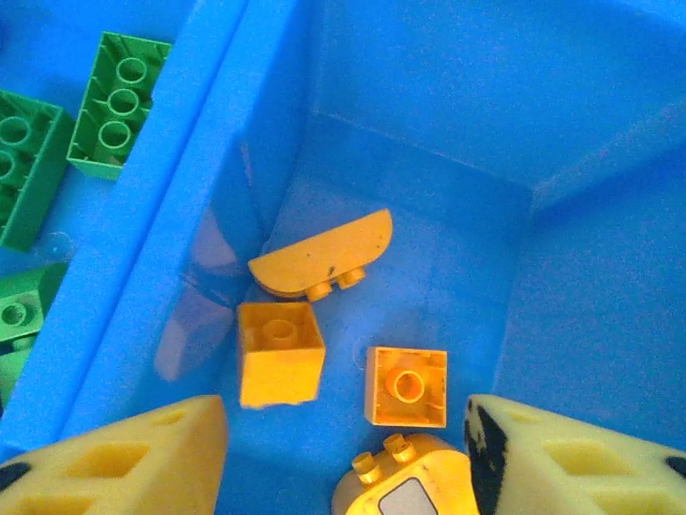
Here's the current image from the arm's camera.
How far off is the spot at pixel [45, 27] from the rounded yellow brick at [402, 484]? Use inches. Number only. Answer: 10.4
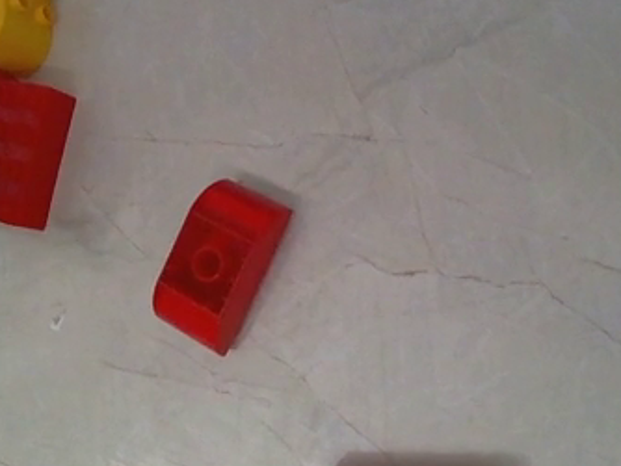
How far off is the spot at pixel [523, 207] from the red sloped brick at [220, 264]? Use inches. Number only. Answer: 4.4
